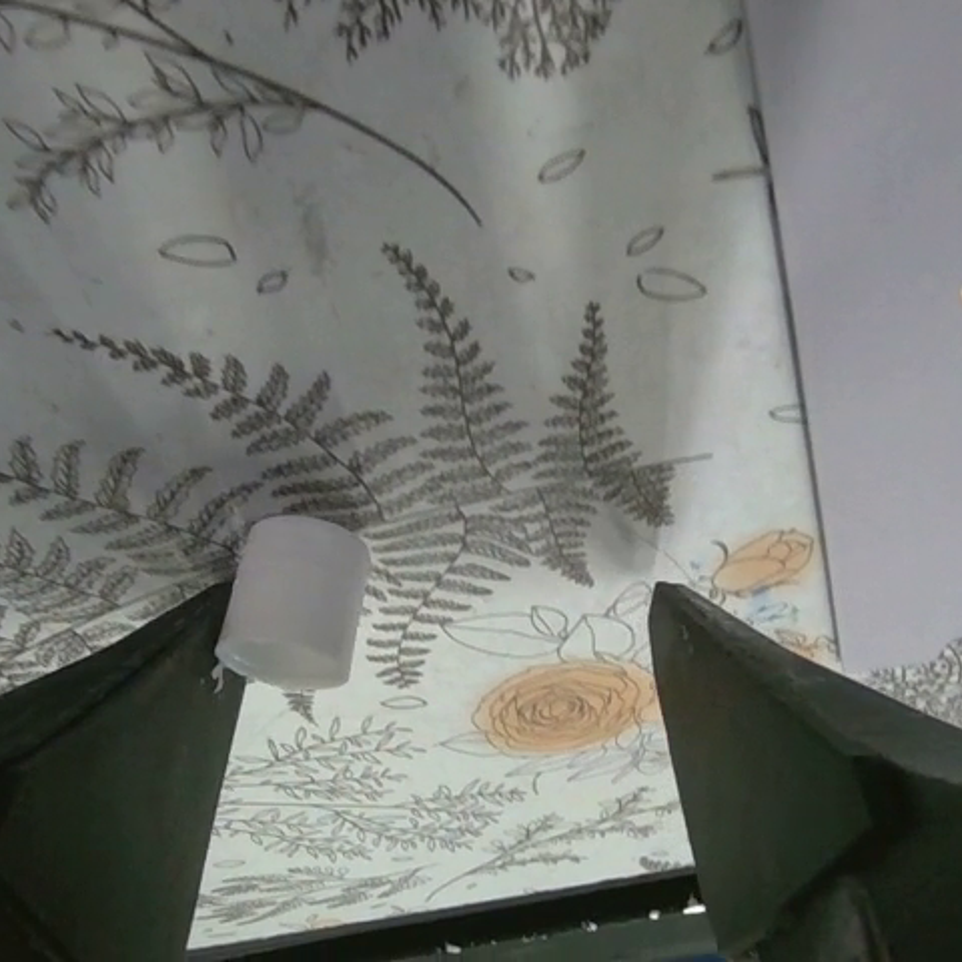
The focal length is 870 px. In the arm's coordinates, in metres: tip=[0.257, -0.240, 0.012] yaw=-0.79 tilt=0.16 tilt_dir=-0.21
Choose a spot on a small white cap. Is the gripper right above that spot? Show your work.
Small white cap: pixel (295, 602)
Where the gripper would land: (441, 579)
Gap right in the picture ≈ -0.024 m
Gap up in the picture ≈ 0.015 m, after correcting for the viewing angle (in raw pixels, the point is below the landing spot)
Picture right, in the arm's axes = (cos(yaw), sin(yaw)) = (cos(-0.79), sin(-0.79)) = (0.704, -0.710)
Picture up, in the arm's axes = (-sin(yaw), cos(yaw)) = (0.710, 0.704)
Move = gap right × picture right + gap up × picture up = -0.024 × (0.704, -0.710) + 0.015 × (0.710, 0.704) = (-0.006, 0.028) m
Goal = tip + move = (0.257, -0.240) + (-0.006, 0.028) = (0.251, -0.212) m
Length of the move = √((-0.006)² + 0.028²) = 0.029 m
Lined up (within 0.02 m)? 0.029 ≥ 0.02, so no
